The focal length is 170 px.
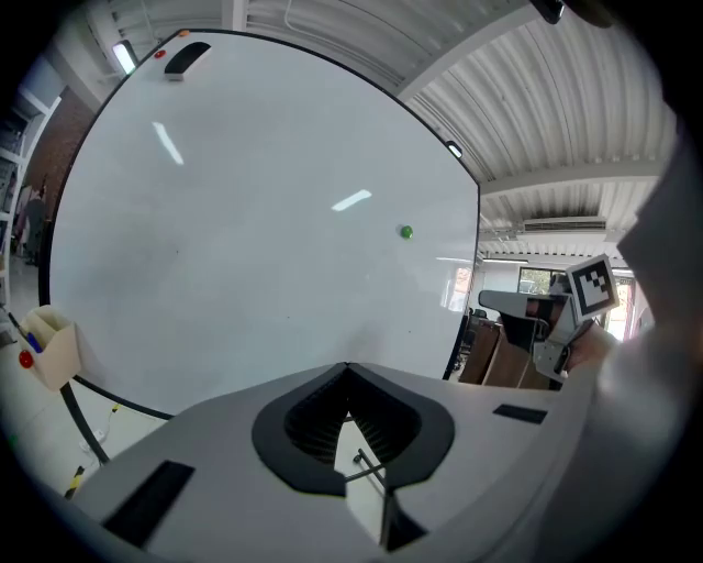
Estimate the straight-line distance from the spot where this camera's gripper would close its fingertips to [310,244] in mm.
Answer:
221

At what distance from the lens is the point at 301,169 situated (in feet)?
0.844

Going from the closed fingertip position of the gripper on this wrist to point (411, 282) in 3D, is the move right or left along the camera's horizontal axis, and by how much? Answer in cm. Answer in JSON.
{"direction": "right", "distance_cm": 14.9}

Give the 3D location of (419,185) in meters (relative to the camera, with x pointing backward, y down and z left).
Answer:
(-0.393, -0.254, -0.185)

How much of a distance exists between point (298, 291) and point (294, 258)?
5.8 cm

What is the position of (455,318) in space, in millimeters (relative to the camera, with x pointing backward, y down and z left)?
(-554, 145, -393)

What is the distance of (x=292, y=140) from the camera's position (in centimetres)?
24.0

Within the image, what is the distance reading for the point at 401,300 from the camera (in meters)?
0.401

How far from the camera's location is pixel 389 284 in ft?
1.234

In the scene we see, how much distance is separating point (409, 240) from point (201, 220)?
1.385ft

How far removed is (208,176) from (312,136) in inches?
7.83

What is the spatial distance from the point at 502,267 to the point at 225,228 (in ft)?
20.719

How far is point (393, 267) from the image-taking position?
1.235ft

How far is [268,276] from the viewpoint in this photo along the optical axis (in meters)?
0.256

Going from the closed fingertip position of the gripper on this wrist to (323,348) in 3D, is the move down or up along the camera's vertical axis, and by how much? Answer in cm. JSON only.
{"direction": "down", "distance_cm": 8.4}

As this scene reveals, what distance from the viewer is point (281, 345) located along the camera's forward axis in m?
0.277

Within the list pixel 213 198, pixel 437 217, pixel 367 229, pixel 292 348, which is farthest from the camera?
pixel 437 217

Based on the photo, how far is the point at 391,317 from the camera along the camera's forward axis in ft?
1.286

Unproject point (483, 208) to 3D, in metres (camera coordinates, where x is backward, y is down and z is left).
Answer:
(-2.475, -1.338, -2.500)

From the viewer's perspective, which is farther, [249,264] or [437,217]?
[437,217]

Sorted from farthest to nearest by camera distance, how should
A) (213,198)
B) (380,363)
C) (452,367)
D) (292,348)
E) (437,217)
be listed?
(452,367), (437,217), (380,363), (292,348), (213,198)

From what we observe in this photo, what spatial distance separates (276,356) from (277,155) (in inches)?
14.10

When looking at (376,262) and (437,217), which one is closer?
(376,262)

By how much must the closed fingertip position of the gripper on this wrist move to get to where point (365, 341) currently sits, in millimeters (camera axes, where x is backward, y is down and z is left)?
(-252, 87, -26)

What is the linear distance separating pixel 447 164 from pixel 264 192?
582 mm

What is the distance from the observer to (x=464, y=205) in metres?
0.518

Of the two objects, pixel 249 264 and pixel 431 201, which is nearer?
pixel 249 264
